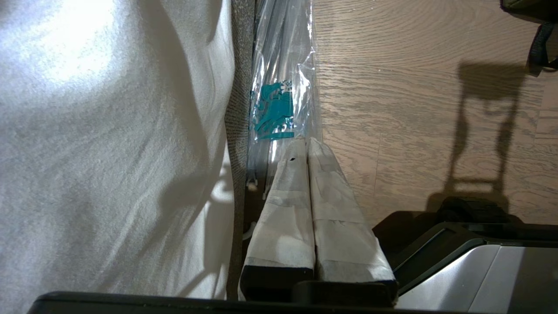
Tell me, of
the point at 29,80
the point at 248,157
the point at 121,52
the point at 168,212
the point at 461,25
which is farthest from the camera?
the point at 461,25

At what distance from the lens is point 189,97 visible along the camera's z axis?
0.17 metres

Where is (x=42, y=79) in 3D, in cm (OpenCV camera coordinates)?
(-7.6, -2.6, 9.3)

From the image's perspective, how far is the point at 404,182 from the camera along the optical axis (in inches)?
23.14

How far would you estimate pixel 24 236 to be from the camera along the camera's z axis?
0.326 ft

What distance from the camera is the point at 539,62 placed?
21.79 inches

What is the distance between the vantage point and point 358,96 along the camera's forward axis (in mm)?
570

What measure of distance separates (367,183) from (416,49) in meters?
0.28

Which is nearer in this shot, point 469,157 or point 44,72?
point 44,72

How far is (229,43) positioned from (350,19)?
0.40 metres

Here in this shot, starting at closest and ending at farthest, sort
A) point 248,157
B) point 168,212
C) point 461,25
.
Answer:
point 168,212 < point 248,157 < point 461,25

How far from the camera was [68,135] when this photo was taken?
4.15 inches

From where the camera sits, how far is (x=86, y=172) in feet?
0.40

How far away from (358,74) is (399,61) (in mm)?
81

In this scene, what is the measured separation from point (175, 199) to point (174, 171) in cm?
2.3

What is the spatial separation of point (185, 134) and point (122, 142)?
0.04 meters

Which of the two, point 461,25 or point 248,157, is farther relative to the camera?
point 461,25

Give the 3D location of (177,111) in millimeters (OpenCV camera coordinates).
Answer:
(-56, -27, 161)

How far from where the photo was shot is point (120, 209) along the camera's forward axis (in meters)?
0.14

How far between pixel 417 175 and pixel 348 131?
167mm

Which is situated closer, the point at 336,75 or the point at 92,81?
the point at 92,81

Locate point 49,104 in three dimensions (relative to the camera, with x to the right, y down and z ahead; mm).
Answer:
(-75, -18, 95)

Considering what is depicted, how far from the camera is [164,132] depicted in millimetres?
154
